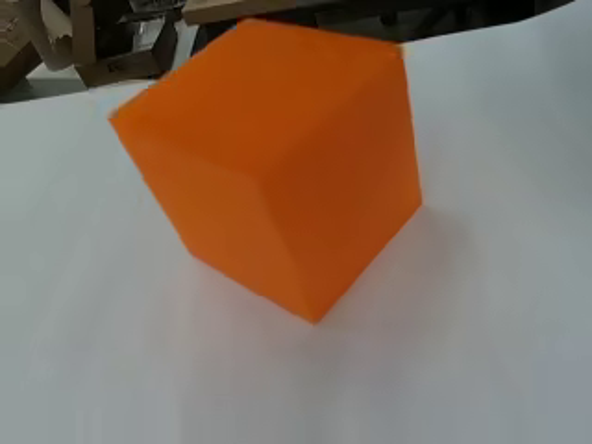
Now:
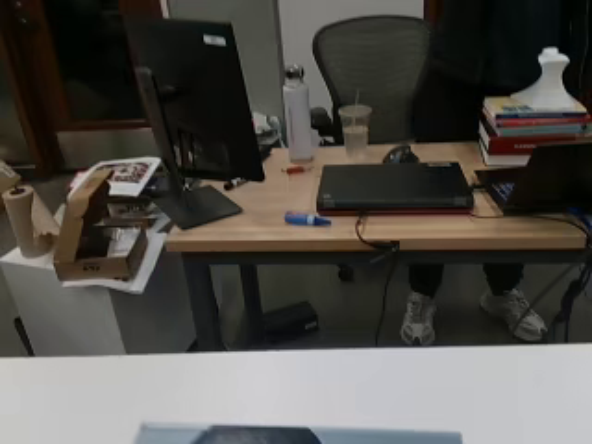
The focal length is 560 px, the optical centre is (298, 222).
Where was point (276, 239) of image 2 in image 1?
out of view
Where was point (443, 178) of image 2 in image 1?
out of view
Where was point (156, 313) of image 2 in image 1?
hidden
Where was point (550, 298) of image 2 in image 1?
out of view
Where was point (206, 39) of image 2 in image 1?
out of view
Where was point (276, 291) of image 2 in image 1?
hidden
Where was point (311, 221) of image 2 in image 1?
out of view
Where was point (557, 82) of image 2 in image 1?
out of view
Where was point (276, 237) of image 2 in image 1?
out of view
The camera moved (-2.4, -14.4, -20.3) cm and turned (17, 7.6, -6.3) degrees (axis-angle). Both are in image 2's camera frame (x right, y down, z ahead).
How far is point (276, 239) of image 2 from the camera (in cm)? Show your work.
In image 1: out of view, so can't triangulate
Depth ≈ 124.4 cm
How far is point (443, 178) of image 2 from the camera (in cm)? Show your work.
In image 1: out of view, so can't triangulate
Depth ≈ 138.0 cm
